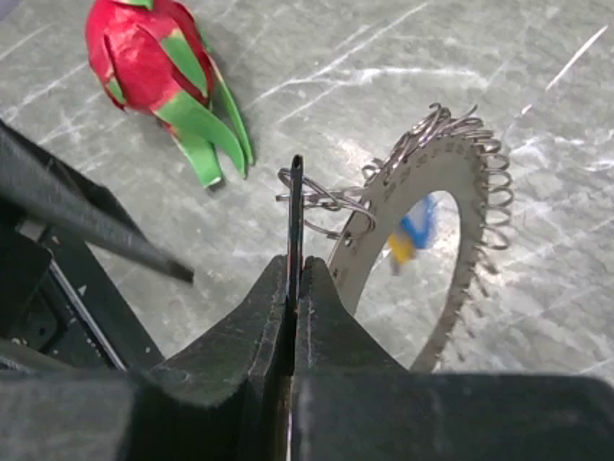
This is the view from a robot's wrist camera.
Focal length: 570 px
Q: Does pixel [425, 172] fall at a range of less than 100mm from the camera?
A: No
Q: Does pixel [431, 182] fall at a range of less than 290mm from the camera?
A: Yes
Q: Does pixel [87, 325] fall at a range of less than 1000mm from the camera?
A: Yes
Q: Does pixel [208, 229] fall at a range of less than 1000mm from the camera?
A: Yes
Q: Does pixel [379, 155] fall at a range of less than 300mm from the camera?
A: No
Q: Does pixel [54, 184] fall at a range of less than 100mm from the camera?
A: No
